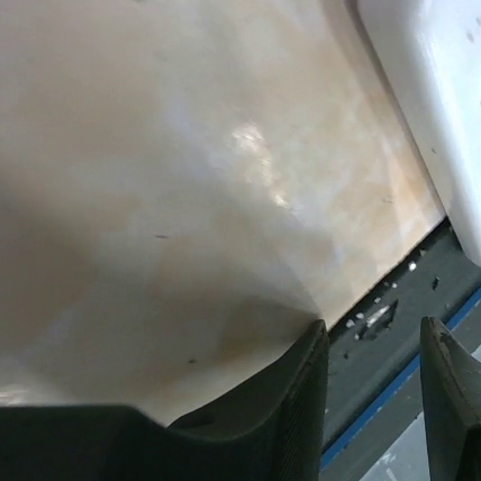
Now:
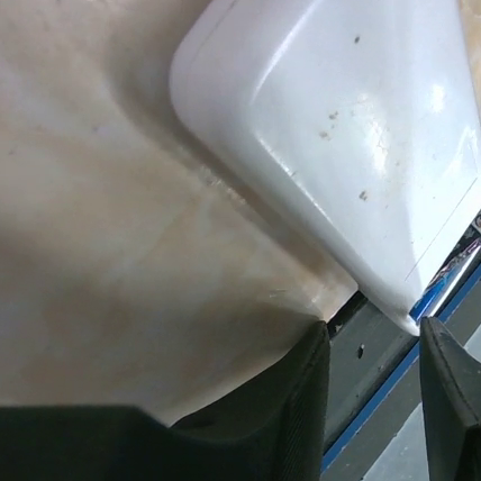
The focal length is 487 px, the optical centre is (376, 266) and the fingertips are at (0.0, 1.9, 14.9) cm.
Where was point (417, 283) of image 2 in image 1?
out of view
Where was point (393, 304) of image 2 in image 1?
[477, 227]
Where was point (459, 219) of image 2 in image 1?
out of view
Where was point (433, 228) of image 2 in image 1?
out of view
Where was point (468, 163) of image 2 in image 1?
out of view
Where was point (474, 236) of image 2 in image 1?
out of view
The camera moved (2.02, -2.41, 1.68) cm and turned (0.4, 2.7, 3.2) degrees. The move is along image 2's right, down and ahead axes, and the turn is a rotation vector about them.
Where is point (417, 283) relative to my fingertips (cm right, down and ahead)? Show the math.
In image 1: out of view, so can't triangulate
Depth by eye ≈ 14.2 cm
Right of the camera = (x − centre x) × depth ÷ focal length = (417 − 376) × 14.2 ÷ 487 = 1.2 cm
Down from the camera = (y − centre y) × depth ÷ focal length = (283 − 266) × 14.2 ÷ 487 = 0.5 cm
Offset = (right, down, depth) − fingertips = (1.2, 0.5, 14.2) − (0.0, 1.9, 14.9) = (1.2, -1.4, -0.7) cm
Would closing now pinch that exact spot? maybe
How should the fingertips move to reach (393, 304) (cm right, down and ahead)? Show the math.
In image 1: (477, 227)
Lens distortion: small
Without the rotation = (477, 227) rotated by (-0.4, -2.7, -3.2) degrees = (451, 226)
Parallax in y = 226 − 304 = -78 px
Pixels from centre = 226 − 266 = -40 px
Depth = (focal length × move down − pixels from centre × move ahead) ÷ parallax = (487 × (-2.41) − (-40) × 1.68) ÷ (-78) = (-1173.67 − (-67.2)) ÷ (-78) = -1106.47 ÷ (-78) = 14.2 cm
Right of the camera = (x − centre x) × depth ÷ focal length = (393 − 376) × 14.2 ÷ 487 = 0.5 cm
Down from the camera = (y − centre y) × depth ÷ focal length = (304 − 266) × 14.2 ÷ 487 = 1.1 cm
Offset = (right, down, depth) − fingertips = (0.5, 1.1, 14.2) − (0.0, 1.9, 14.9) = (0.5, -0.8, -0.7) cm
Would closing now pinch that exact spot? maybe
